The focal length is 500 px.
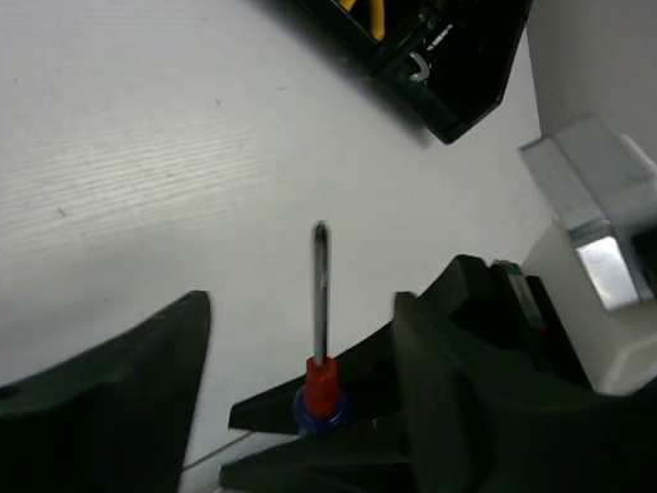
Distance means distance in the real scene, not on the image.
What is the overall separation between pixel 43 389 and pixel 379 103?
451 millimetres

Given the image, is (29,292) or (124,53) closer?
(29,292)

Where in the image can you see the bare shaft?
[319, 291]

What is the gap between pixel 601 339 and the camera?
0.144m

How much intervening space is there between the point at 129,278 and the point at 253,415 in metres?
0.188

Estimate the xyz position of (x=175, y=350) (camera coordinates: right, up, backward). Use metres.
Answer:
(-0.035, -0.024, -0.110)

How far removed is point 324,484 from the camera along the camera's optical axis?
178 millimetres

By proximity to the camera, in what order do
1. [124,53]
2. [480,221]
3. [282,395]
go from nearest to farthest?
[282,395], [124,53], [480,221]

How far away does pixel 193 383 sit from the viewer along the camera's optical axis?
0.125 metres

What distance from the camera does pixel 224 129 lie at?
1.270 ft

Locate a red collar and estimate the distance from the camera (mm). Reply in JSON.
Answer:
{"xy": [319, 386], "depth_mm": 174}

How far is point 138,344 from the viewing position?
0.325 ft

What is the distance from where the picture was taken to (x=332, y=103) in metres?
0.450

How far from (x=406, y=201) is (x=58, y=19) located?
338 mm

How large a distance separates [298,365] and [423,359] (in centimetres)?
34.7

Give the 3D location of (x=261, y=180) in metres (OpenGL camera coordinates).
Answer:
(-0.055, 0.055, -0.408)

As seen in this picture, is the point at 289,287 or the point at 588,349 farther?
the point at 289,287

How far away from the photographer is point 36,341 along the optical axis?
311 mm

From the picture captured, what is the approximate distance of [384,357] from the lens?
0.183 meters
